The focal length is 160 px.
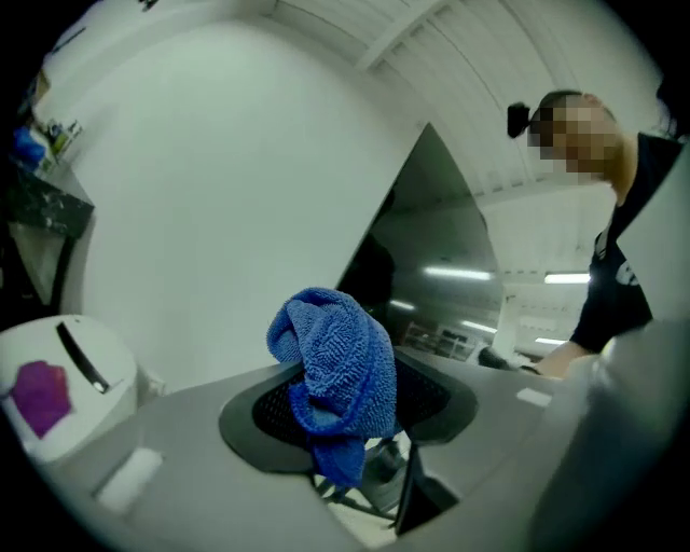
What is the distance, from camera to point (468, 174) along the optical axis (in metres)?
1.381

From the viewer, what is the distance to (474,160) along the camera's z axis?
1208mm

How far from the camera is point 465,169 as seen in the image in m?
1.364

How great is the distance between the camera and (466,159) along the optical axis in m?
1.254

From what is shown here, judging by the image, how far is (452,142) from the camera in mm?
1197

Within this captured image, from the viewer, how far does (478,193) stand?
4.916 ft

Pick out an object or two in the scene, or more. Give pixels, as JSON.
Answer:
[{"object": "blue cloth", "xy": [334, 367]}]
